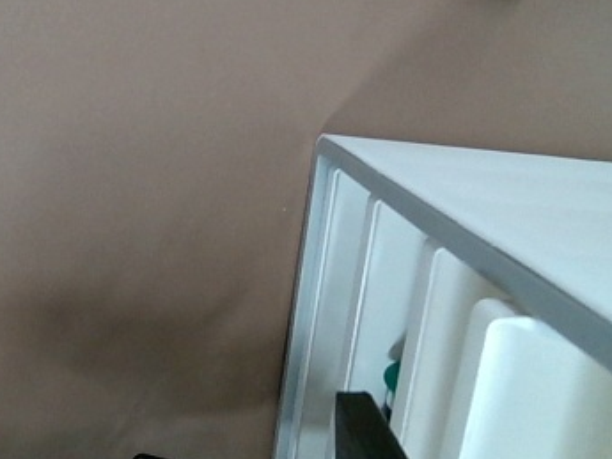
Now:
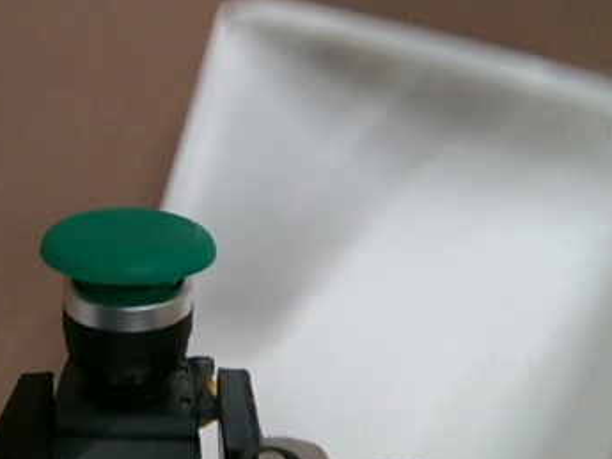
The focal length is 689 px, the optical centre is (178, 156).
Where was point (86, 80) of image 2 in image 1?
[6, 193]
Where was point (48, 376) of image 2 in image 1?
on the gripper
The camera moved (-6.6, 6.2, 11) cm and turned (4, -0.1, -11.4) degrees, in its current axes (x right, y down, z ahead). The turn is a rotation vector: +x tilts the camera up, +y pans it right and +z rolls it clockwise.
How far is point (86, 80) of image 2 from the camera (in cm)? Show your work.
In image 1: (6, 193)
Lens distortion: small
Without the rotation = (6, 193) rotated by (-4, 0.1, 11.4) degrees = (-2, 206)
Shift in y = 206 - 80 = 126 px
Pixels from centre = 206 - 156 = 50 px
Depth = (focal length · move down - pixels from centre · move ahead) / shift = (689 · 6.2 - 50 · 11) / 126 = (4271.8 - 550) / 126 = 3721.8 / 126 = 29.5 cm
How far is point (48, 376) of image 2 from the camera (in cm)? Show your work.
In image 1: it moves with the camera, so can't triangulate
Depth by eye ≈ 15.7 cm
